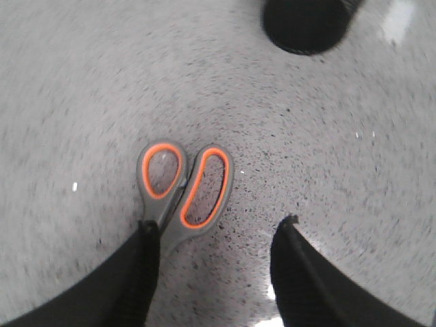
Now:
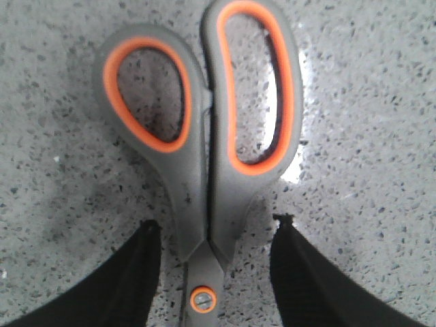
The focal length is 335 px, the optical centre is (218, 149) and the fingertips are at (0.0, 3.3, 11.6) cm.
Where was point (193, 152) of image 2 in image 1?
[165, 203]
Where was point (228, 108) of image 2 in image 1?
[191, 190]
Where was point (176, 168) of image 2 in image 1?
[154, 207]
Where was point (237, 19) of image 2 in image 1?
[215, 157]
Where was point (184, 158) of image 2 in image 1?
[159, 204]
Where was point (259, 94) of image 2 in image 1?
[210, 193]
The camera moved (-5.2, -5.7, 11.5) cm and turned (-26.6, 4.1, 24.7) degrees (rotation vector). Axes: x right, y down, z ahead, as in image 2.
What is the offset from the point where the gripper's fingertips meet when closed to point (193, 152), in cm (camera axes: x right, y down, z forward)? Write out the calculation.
Match in image 1: (165, 203)
Lens distortion: small
With the camera's turn undone = (165, 203) rotated by (26.6, -4.1, -24.7) degrees = (133, 72)
Disparity in y = 72 - 152 = -80 px
Pixels from centre = 72 - 149 = -77 px
Depth = (focal length * move down - pixels from centre * move ahead) / disparity = (335 * (-5.7) - (-77) * 11.5) / (-80) = (-1909.5 - (-885.5)) / (-80) = -1024 / (-80) = 12.8 cm
Right of the camera = (x - centre x) * depth / focal length = (193 - 218) * 12.8 / 335 = -1.0 cm
Down from the camera = (y - centre y) * depth / focal length = (152 - 149) * 12.8 / 335 = 0.1 cm
From the fingertips = (right, down, depth) - fingertips = (-1.0, 0.1, 12.8) - (0.0, 3.3, 11.6) = (-1.0, -3.2, 1.2) cm
If I closed now, would that point be between the fingertips? no
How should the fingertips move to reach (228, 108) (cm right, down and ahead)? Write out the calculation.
Match in image 1: (191, 190)
Lens distortion: small
With the camera's turn undone = (191, 190) rotated by (26.6, -4.1, -24.7) degrees = (151, 48)
Disparity in x = 151 - 228 = -77 px
Pixels from centre = 151 - 218 = -67 px
Depth = (focal length * move right - pixels from centre * move ahead) / disparity = (335 * (-5.2) - (-67) * 11.5) / (-77) = (-1742 - (-770.5)) / (-77) = -971.5 / (-77) = 12.6 cm
Right of the camera = (x - centre x) * depth / focal length = (228 - 218) * 12.6 / 335 = 0.4 cm
Down from the camera = (y - centre y) * depth / focal length = (108 - 149) * 12.6 / 335 = -1.5 cm
From the fingertips = (right, down, depth) - fingertips = (0.4, -1.5, 12.6) - (0.0, 3.3, 11.6) = (0.4, -4.8, 1.0) cm
If I closed now, would that point be between the fingertips? no
